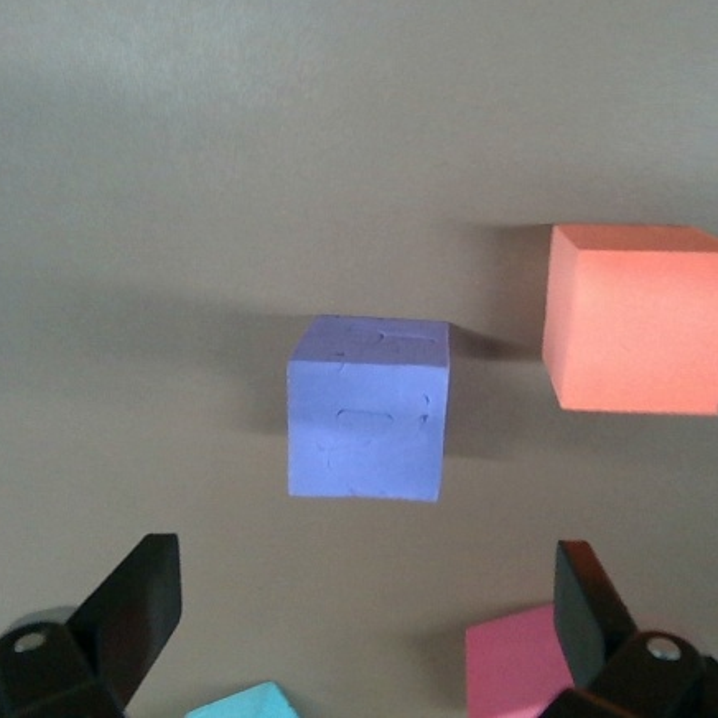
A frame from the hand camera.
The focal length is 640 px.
The purple block seen at column 364, row 376 is roughly 6 centimetres across.
distance from the purple block seen at column 364, row 376 to the orange block seen at column 643, row 298 is roughly 11 centimetres
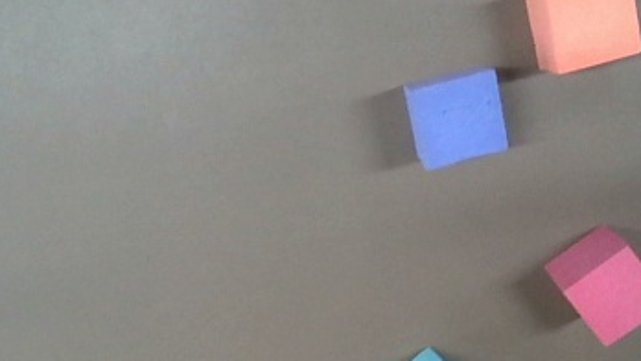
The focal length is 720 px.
The pink cube seen at column 597, row 273 is roughly 6 centimetres across.
distance from the purple block seen at column 454, row 111 to the pink cube seen at column 597, row 273 is roughly 17 centimetres
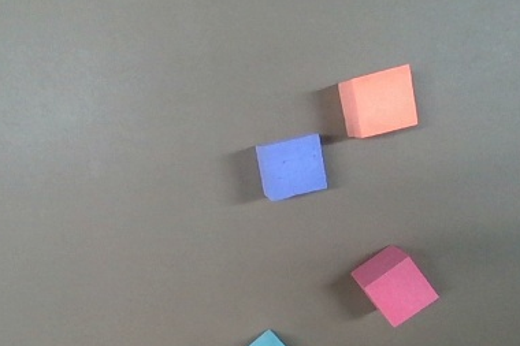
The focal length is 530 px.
The orange block seen at column 378, row 100 is roughly 7 centimetres across.
distance from the orange block seen at column 378, row 100 to the pink cube seen at column 390, row 278 is roughly 19 centimetres
